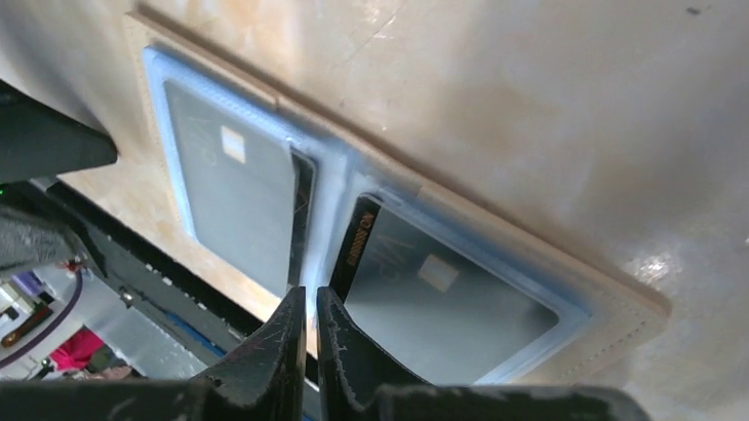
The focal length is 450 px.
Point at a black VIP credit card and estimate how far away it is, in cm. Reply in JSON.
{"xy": [445, 316], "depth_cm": 12.3}
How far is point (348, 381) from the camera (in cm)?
7.3
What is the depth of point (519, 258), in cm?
9.8
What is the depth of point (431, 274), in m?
0.115
